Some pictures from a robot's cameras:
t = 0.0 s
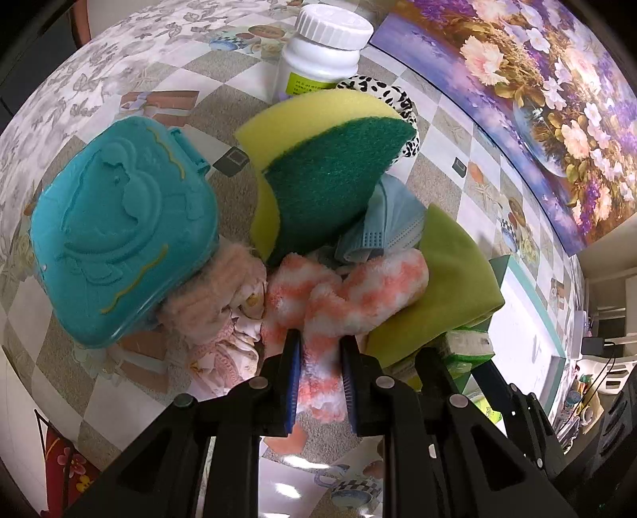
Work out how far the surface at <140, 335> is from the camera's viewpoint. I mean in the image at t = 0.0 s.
5.0 in

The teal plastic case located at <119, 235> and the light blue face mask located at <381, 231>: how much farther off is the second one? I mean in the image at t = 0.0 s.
3.1 in

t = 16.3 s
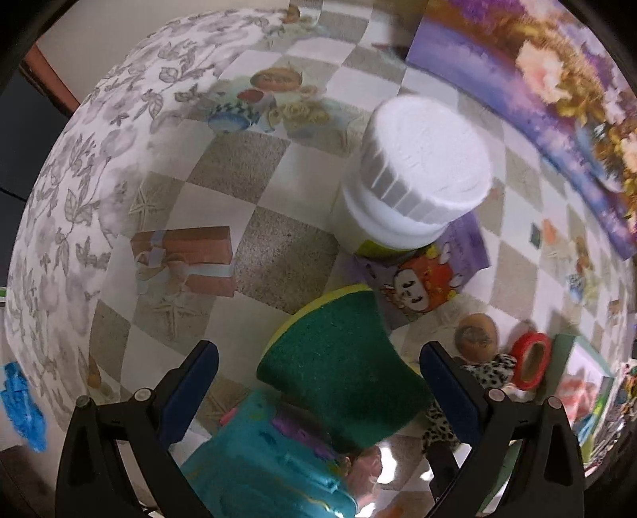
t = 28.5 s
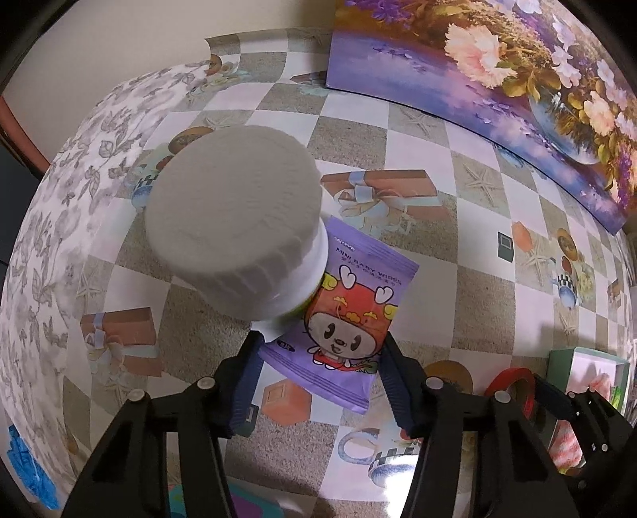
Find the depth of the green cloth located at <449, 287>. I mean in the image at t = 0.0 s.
4.9 in

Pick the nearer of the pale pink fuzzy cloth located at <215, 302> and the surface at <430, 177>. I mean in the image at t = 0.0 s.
the pale pink fuzzy cloth located at <215, 302>

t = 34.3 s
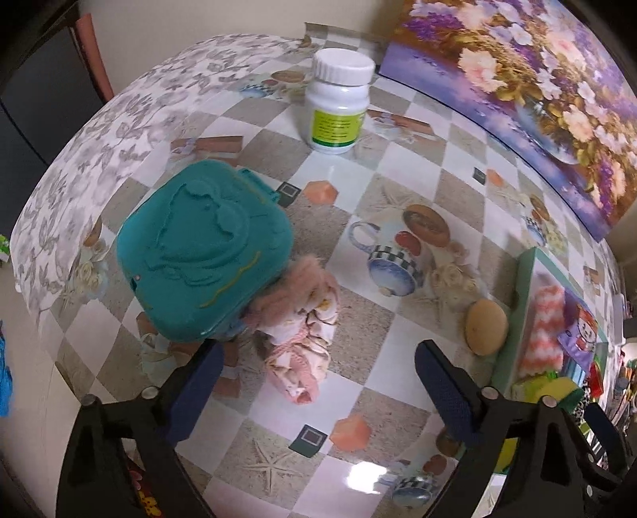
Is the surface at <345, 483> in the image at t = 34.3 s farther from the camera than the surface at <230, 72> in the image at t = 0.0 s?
nope

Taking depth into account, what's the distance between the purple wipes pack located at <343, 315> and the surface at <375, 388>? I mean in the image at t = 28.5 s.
2.6 in

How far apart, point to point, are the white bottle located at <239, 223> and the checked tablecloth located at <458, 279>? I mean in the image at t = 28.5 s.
6.3 in

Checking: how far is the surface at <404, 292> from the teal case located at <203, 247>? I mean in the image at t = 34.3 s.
6.0 in

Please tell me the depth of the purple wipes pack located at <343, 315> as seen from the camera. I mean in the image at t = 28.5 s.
4.2 in

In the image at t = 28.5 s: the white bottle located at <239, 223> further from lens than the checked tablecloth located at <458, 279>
nope

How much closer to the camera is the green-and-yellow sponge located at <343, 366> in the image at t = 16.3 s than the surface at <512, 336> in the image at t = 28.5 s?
1.1 in

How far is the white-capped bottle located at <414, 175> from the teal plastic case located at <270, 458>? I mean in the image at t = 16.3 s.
4.5 in

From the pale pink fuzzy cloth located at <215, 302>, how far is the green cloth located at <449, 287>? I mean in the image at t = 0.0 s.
4.8 in

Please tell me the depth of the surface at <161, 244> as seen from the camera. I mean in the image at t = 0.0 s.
2.5 in

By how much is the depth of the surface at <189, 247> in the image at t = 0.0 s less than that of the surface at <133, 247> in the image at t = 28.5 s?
3.4 in

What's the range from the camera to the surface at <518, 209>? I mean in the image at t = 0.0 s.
10.3 in

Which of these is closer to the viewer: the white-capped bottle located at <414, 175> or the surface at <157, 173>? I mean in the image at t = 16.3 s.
the white-capped bottle located at <414, 175>

